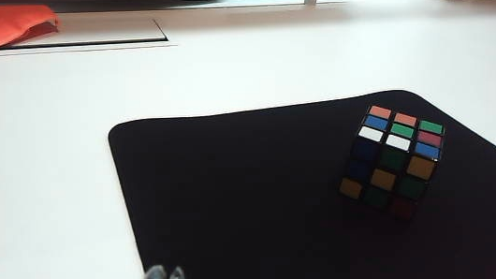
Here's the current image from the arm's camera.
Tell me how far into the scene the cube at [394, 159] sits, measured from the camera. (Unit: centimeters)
Estimated at 30.6 centimeters.
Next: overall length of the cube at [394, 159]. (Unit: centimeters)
It's about 7.9 centimeters long.
